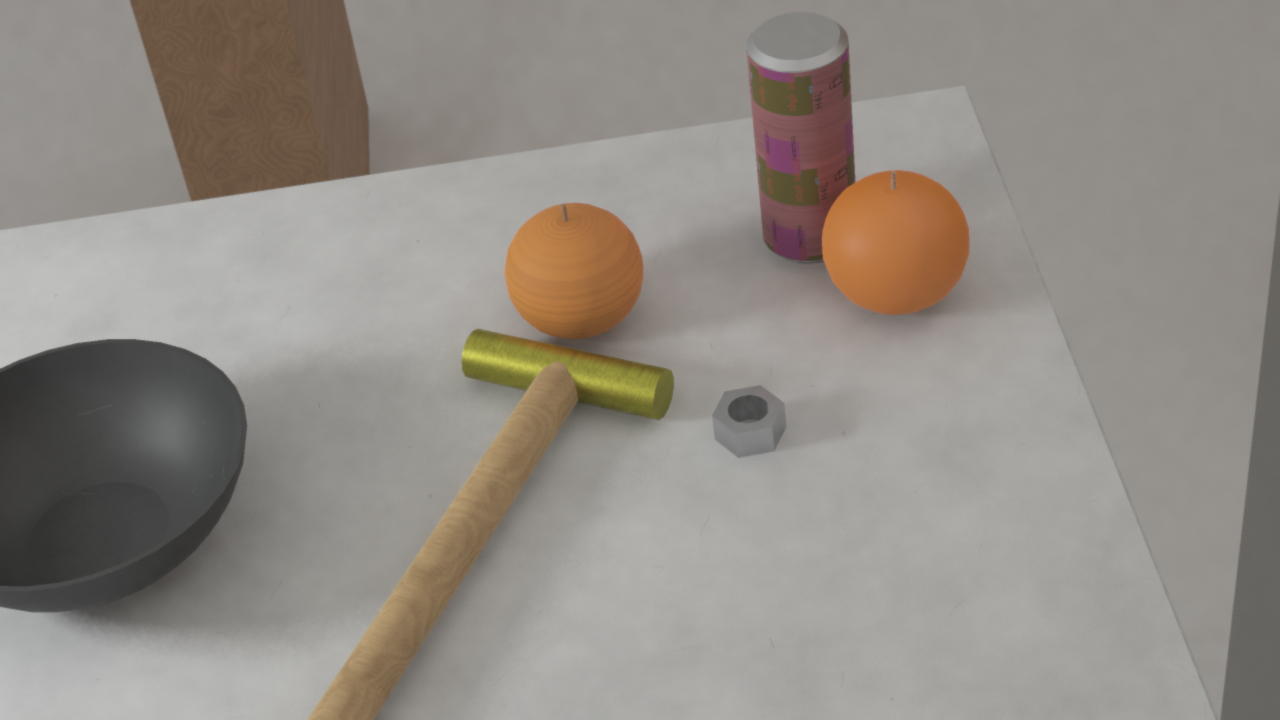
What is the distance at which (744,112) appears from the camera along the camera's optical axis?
285.7cm

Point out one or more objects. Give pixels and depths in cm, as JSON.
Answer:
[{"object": "bowl", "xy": [110, 469], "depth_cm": 111.2}, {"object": "nut", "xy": [749, 409], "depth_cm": 109.2}]

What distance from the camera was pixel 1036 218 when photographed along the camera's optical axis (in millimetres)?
2624

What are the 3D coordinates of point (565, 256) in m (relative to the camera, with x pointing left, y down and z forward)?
(0.039, -0.054, 1.112)

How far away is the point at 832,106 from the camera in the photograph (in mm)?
1117

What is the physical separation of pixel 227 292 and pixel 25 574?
0.743ft

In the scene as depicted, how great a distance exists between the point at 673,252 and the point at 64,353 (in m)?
0.335

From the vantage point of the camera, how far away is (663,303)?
1.173m

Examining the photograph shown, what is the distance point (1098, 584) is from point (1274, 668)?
0.644 metres

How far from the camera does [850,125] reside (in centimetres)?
114.1

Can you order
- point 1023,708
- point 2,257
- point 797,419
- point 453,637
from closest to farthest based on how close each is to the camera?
point 1023,708 < point 453,637 < point 797,419 < point 2,257

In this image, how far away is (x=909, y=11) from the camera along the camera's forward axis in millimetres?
2996

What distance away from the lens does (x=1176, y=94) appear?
278.4 centimetres

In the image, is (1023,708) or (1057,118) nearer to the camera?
(1023,708)

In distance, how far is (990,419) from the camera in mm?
1078

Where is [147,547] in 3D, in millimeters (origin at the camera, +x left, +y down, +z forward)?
(245, 93, 1068)

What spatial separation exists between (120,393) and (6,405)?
0.188 feet

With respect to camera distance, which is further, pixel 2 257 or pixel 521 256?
pixel 2 257
